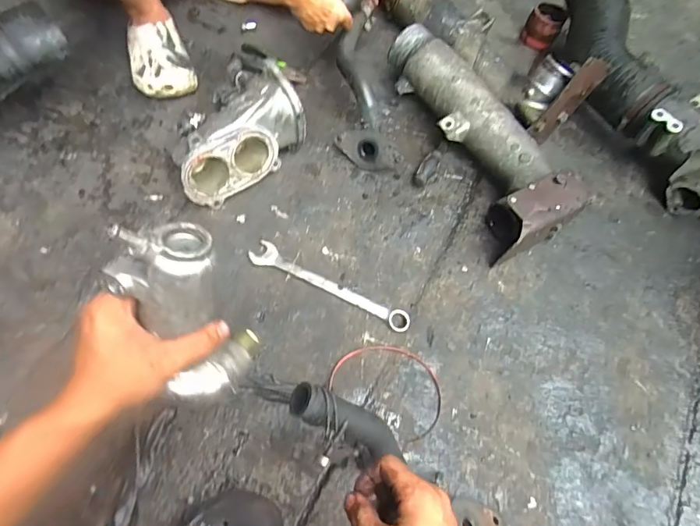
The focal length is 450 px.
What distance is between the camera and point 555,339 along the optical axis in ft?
2.213

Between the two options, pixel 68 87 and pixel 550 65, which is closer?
pixel 550 65

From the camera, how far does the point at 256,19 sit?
952 mm

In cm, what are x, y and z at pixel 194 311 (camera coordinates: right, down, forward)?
(-11.9, 3.7, 34.3)

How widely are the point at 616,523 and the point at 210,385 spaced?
54.1 cm

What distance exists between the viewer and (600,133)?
0.874 meters

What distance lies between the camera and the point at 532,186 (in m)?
0.669

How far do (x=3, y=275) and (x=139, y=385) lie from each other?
1.647ft

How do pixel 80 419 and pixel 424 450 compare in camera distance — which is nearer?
pixel 80 419

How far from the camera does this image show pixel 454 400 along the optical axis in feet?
2.061

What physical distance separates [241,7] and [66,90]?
0.396 m

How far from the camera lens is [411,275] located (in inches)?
28.04

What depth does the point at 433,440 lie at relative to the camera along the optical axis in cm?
60.5

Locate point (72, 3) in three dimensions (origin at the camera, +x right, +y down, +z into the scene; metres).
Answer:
(-0.576, -0.539, 0.932)

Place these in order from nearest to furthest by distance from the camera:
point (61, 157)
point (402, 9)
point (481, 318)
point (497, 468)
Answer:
point (497, 468), point (481, 318), point (61, 157), point (402, 9)

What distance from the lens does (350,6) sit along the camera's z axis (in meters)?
0.788

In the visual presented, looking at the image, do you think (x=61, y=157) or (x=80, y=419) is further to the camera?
(x=61, y=157)

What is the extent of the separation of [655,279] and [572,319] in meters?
0.159

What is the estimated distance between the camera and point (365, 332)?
0.667 meters

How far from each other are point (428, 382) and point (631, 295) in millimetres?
363

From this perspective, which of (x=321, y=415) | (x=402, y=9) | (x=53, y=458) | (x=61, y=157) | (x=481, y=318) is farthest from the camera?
(x=402, y=9)

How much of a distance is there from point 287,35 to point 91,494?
86.7 cm

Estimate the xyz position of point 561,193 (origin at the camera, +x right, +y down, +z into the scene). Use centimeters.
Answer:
(31.2, -10.3, 66.1)
